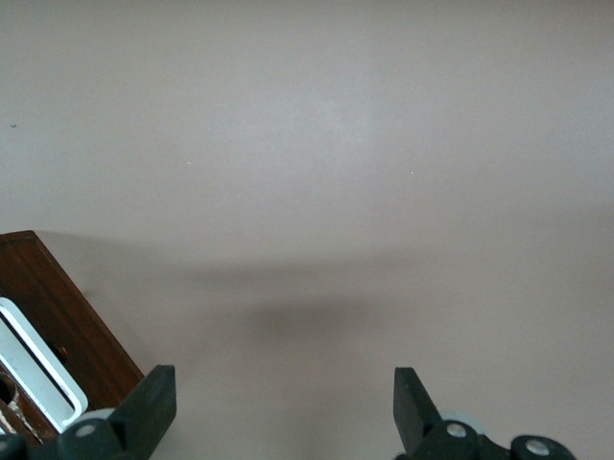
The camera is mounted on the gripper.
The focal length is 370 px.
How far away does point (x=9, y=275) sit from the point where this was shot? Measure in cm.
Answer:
49.0 centimeters
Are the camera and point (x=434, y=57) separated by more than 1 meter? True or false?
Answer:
false
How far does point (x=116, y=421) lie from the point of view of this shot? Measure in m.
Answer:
0.110 meters
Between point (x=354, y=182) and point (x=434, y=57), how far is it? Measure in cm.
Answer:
21.2 centimeters
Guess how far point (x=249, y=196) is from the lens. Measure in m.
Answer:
0.567 meters
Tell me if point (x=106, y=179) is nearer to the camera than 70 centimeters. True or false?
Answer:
true
